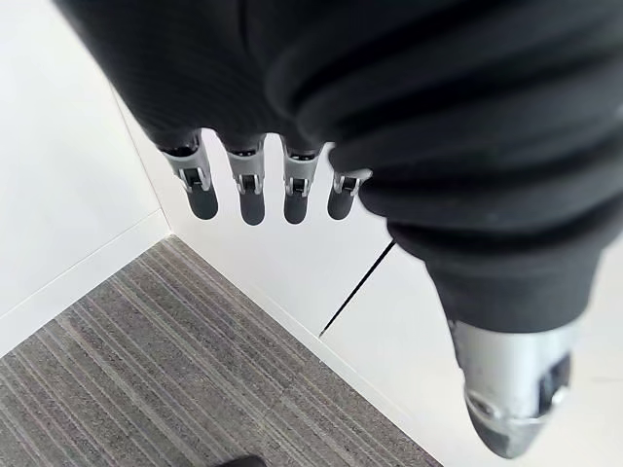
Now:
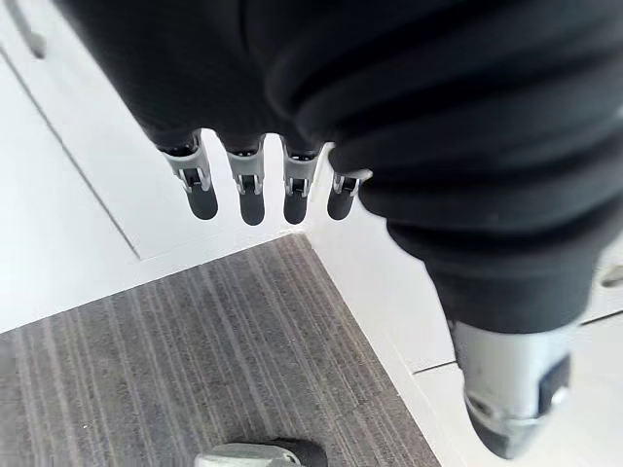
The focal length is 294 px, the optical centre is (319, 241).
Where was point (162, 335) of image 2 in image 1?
[32, 415]
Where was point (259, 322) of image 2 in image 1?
[149, 353]
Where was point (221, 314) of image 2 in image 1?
[99, 363]
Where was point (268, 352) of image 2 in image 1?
[168, 381]
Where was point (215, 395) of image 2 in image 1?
[119, 453]
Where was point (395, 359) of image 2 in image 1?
[302, 330]
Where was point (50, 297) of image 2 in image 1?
out of view
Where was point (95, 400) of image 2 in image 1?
out of view
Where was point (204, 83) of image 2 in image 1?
on the gripper
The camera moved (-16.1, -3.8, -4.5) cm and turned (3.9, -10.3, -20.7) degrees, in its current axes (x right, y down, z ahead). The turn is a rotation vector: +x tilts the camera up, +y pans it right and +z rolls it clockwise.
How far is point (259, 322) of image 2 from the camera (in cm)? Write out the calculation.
In image 1: (149, 353)
Lens distortion: small
Corrected for the turn = (149, 353) rotated by (-3.9, 10.3, 20.7) degrees = (181, 310)
Parallax in x = 181 − 259 = -78 px
Pixels from centre = 181 − 319 = -138 px
Depth = (focal length × move right − pixels from centre × move ahead) ÷ parallax = (294 × (-16.1) − (-138) × (-4.5)) ÷ (-78) = (-4733.4 − 621) ÷ (-78) = -5354.4 ÷ (-78) = 68.6 cm
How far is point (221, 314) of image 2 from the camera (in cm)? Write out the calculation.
In image 1: (99, 363)
Lens distortion: small
Corrected for the turn = (99, 363) rotated by (-3.9, 10.3, 20.7) degrees = (140, 301)
Parallax in x = 140 − 221 = -81 px
Pixels from centre = 140 − 319 = -179 px
Depth = (focal length × move right − pixels from centre × move ahead) ÷ parallax = (294 × (-16.1) − (-179) × (-4.5)) ÷ (-81) = (-4733.4 − 805.5) ÷ (-81) = -5538.9 ÷ (-81) = 68.4 cm
